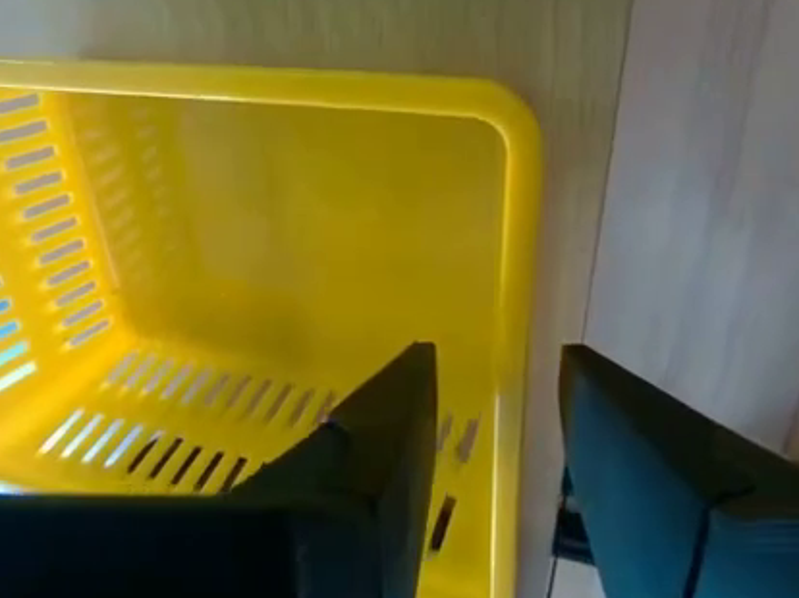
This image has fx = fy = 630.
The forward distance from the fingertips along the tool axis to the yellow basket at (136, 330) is 90 mm.
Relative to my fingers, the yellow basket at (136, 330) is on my left.
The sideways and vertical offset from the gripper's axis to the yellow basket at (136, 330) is 115 mm to the left and 35 mm down.
